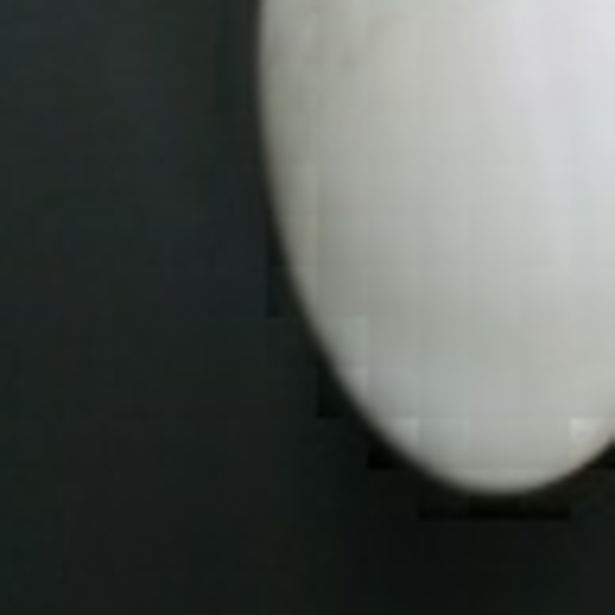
How far is point (x=523, y=440) from me, looking through this camera? 4.5 inches
Based on this photo, what's the distance between point (x=377, y=446) and point (x=53, y=408)? 1.9 inches
Let me know the depth of point (x=377, y=446). 6.1 inches
distance from camera to point (x=402, y=516)? 6.0 inches
How far into the scene is point (x=396, y=478), counting from the camera? 6.0 inches
Say how far point (x=402, y=516) is from point (x=339, y=605). 0.5 inches
depth of point (x=22, y=580) 6.1 inches
